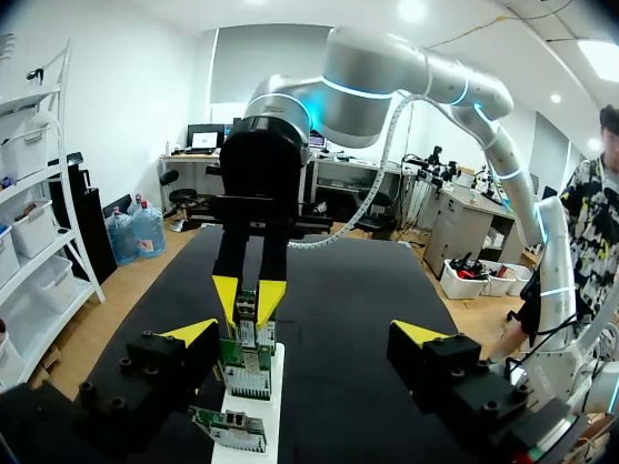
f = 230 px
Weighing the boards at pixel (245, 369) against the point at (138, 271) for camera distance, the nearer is the boards at pixel (245, 369).
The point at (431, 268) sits 1.98 m from the camera.
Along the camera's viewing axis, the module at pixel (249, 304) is 0.20 m out.
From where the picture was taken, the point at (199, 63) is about 2.36 m away.
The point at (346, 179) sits 2.87 m from the camera.
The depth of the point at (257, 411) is 0.24 m.
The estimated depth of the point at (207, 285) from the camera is 0.47 m.
